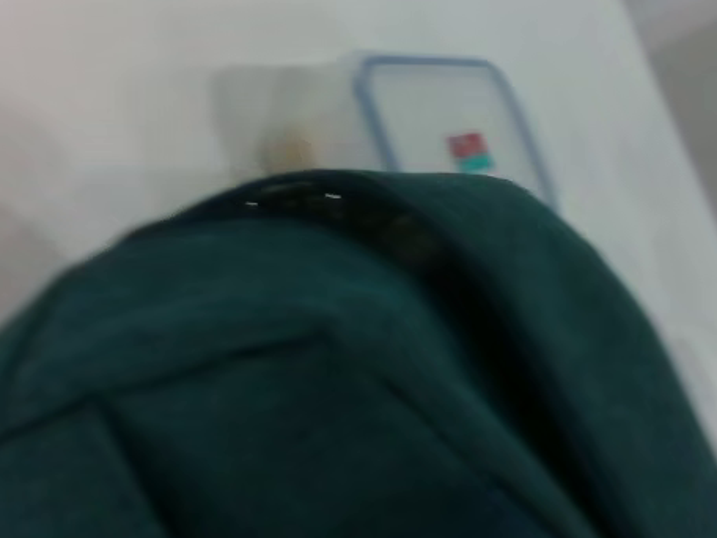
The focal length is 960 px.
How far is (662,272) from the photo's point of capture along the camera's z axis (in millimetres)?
682

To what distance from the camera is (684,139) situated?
5.247 feet

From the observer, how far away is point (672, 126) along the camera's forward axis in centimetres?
78.9

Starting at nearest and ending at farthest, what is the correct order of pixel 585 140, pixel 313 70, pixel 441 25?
pixel 313 70
pixel 441 25
pixel 585 140

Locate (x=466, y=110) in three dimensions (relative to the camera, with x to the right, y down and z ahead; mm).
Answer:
(61, -89, 539)

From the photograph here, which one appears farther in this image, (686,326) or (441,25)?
(686,326)

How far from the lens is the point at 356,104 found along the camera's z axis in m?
0.470

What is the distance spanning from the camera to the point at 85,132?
343mm

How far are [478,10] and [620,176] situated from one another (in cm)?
16.8

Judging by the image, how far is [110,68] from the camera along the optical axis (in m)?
0.361

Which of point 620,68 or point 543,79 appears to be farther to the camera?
point 620,68

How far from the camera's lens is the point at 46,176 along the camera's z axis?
1.063ft

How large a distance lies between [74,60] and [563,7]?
1.481ft

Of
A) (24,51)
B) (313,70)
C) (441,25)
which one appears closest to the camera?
(24,51)

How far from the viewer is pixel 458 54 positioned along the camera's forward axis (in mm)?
566

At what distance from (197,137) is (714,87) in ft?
4.445

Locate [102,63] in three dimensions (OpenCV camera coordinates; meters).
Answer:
(-0.095, -0.076, 0.359)

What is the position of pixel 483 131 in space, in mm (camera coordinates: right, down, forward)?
(71, -78, 540)

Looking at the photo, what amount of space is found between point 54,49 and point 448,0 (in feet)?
0.969

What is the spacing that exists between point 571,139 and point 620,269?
0.307 feet

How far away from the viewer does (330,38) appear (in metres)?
0.473

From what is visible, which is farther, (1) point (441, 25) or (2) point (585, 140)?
(2) point (585, 140)

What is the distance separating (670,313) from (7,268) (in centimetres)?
49.3
